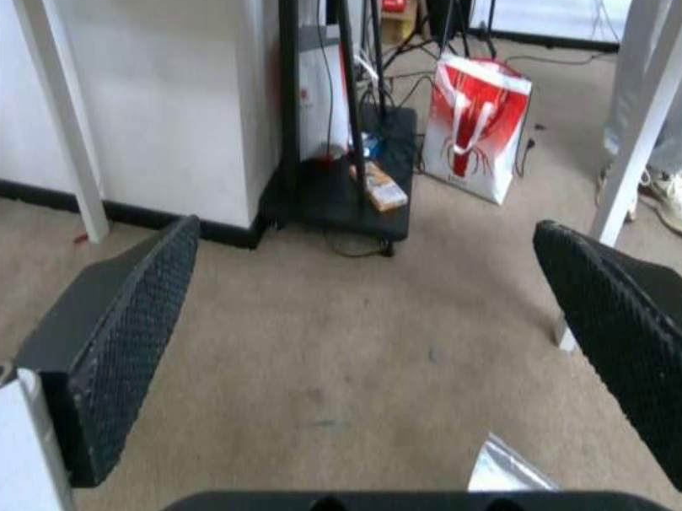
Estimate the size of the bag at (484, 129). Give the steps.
Physical size ≈ 27.8 cm
Edges: (429, 117), (519, 137)
Apparent size = √((519 − 429)² + (137 − 117)²) = 92 px
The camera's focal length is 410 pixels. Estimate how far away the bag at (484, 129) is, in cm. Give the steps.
Depth = focal length × physical size / apparent size = 410 × 27.8 / 92 = 123.9 cm
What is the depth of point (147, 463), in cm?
71.9
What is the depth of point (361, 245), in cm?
116.0
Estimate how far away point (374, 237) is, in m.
1.103
